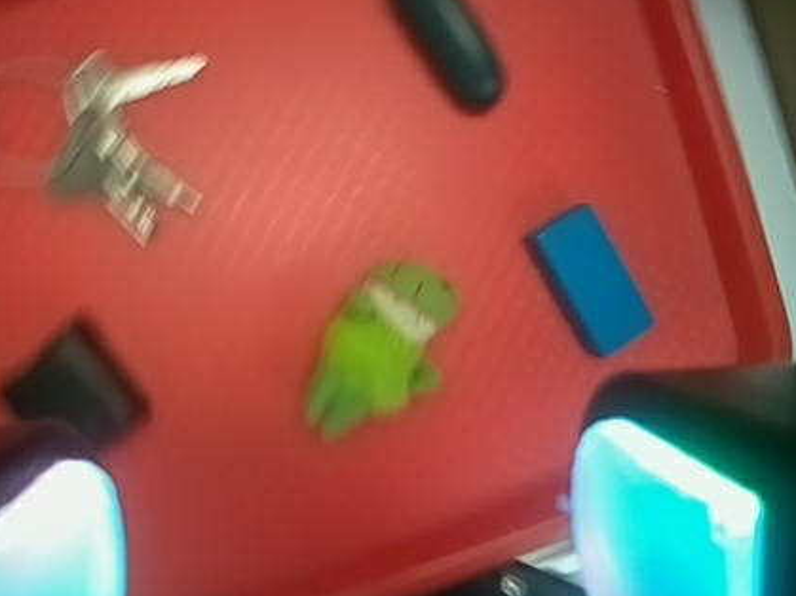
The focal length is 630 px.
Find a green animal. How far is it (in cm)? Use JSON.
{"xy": [375, 367], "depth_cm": 23.2}
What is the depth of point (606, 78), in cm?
27.9
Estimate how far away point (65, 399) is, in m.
0.232
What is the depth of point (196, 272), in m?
0.257
